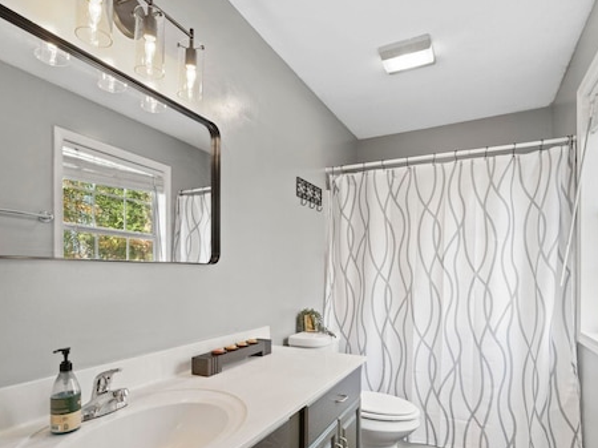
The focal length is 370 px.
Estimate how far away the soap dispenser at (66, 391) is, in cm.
89.8
